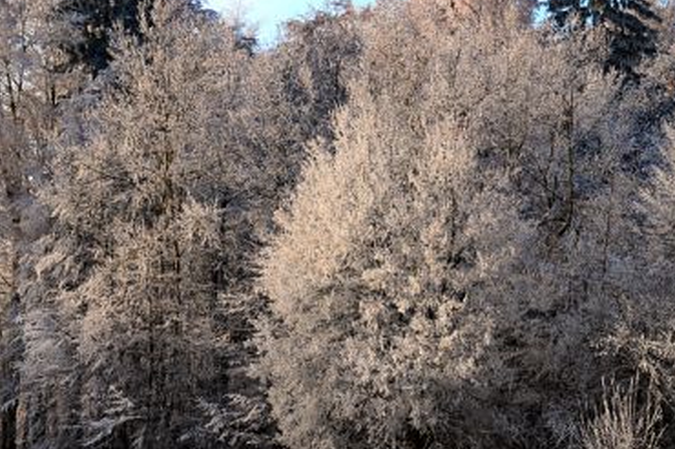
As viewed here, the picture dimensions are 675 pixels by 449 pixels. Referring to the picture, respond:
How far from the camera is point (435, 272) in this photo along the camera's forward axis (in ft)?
63.5

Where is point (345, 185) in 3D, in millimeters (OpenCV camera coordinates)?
(187, -889, 20708)

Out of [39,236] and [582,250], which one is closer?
[582,250]

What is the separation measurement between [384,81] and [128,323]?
10.6 metres

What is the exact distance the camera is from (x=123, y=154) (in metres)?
25.0

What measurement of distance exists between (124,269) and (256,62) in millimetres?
8832

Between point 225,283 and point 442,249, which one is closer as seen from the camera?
point 442,249

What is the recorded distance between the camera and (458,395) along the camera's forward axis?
18976 millimetres

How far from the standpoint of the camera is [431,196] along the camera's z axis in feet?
67.2

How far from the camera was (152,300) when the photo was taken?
24140 mm

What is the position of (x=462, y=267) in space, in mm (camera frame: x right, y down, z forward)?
(2710, 928, 19831)

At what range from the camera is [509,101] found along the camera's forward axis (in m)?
27.2

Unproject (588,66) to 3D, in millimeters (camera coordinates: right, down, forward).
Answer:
(7964, -5010, 28921)

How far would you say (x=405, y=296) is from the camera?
19320 mm

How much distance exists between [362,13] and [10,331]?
22.0 meters

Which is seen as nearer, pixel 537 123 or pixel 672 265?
pixel 672 265

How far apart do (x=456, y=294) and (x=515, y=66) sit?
1090 centimetres

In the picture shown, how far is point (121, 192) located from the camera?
83.0 ft

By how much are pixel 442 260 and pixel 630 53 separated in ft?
60.9

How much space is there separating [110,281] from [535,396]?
11379mm

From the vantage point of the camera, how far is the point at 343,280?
64.8ft
